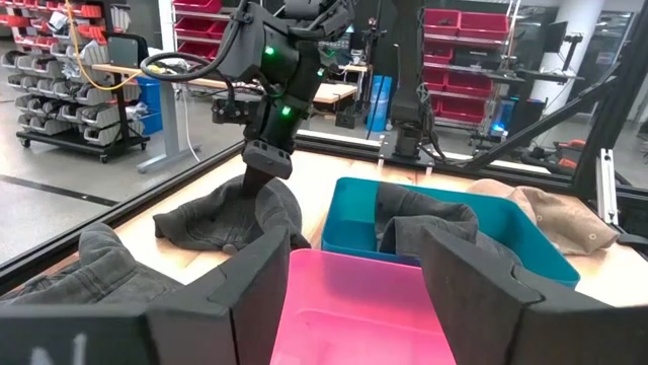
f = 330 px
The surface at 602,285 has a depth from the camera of 1.4 ft.
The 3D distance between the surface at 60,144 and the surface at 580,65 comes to 17.4 ft.
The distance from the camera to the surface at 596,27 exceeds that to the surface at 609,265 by 9.8 ft.
